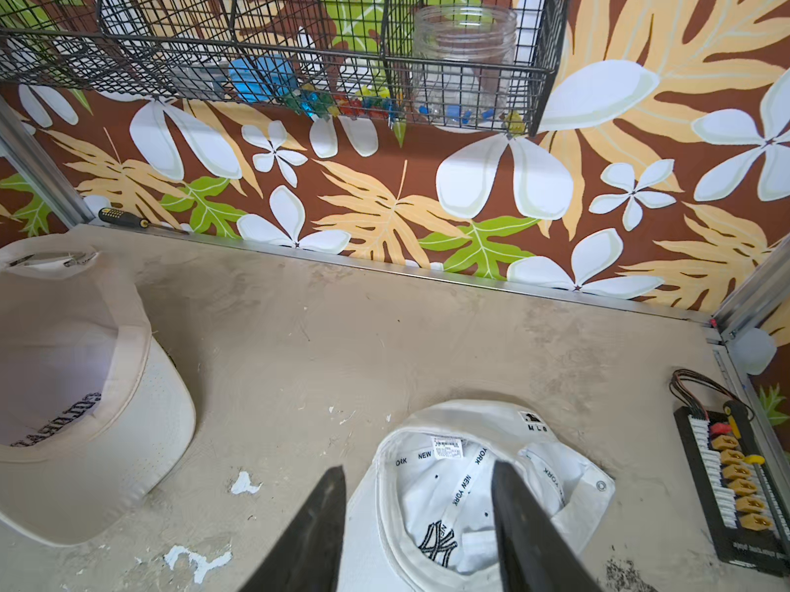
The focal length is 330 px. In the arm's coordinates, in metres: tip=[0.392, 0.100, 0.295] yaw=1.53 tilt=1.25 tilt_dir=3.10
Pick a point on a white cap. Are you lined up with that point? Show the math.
White cap: at (71, 410)
Spot straight below the gripper: below the image
Offset right in the image ≈ -0.364 m
Offset up in the image ≈ 0.131 m
Image right, in the arm's axes = (cos(yaw), sin(yaw)) = (cos(1.53), sin(1.53)) = (0.041, 0.999)
Image up, in the arm's axes = (-sin(yaw), cos(yaw)) = (-0.999, 0.041)
Move = offset right × image right + offset up × image up = -0.364 × (0.041, 0.999) + 0.131 × (-0.999, 0.041) = (-0.146, -0.358) m
Goal = tip + move = (0.392, 0.100) + (-0.146, -0.358) = (0.246, -0.258) m
Distance to move = √((-0.146)² + (-0.358)²) = 0.387 m
Lined up (within 0.02 m)? 0.387 ≥ 0.02, so no
